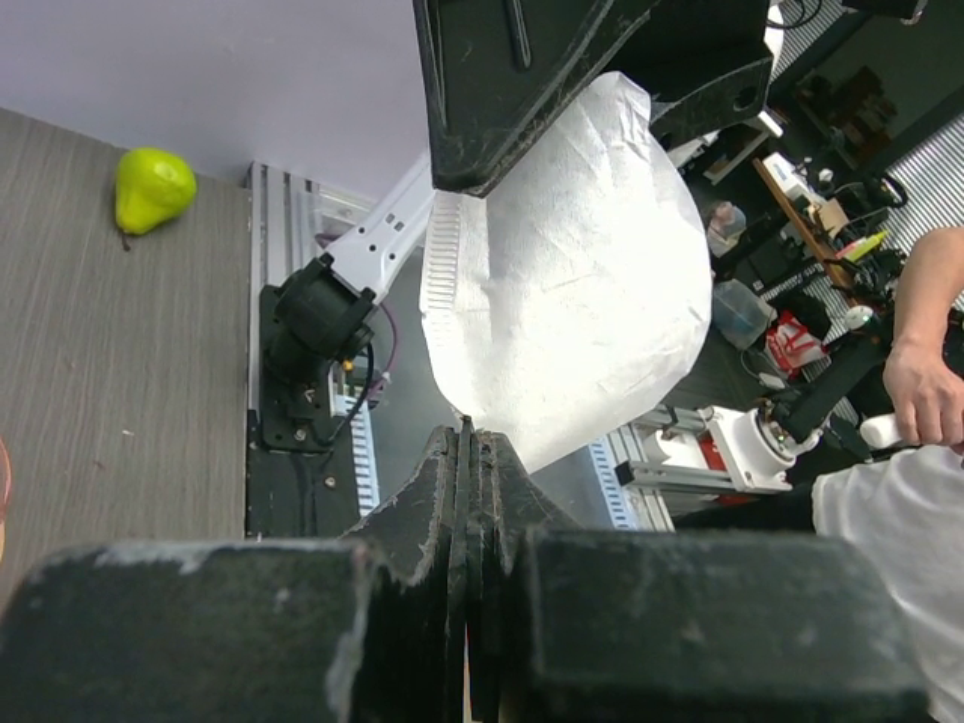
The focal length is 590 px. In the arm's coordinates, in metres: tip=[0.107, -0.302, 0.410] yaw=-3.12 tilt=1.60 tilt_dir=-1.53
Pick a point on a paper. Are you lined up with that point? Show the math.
Paper: pixel (567, 279)
Where the gripper would land if lowered vertically: (161, 718)
Gap right in the picture ≈ 0.011 m
Gap up in the picture ≈ 0.038 m
Picture right, in the arm's axes = (cos(yaw), sin(yaw)) = (cos(-3.12), sin(-3.12)) = (-1.000, -0.022)
Picture up, in the arm's axes = (-sin(yaw), cos(yaw)) = (0.022, -1.000)
Move = gap right × picture right + gap up × picture up = 0.011 × (-1.000, -0.022) + 0.038 × (0.022, -1.000) = (-0.010, -0.038) m
Goal = tip + move = (0.107, -0.302) + (-0.010, -0.038) = (0.097, -0.340) m
Distance to move = √((-0.010)² + (-0.038)²) = 0.039 m
Lined up (within 0.02 m)? 0.039 ≥ 0.02, so no
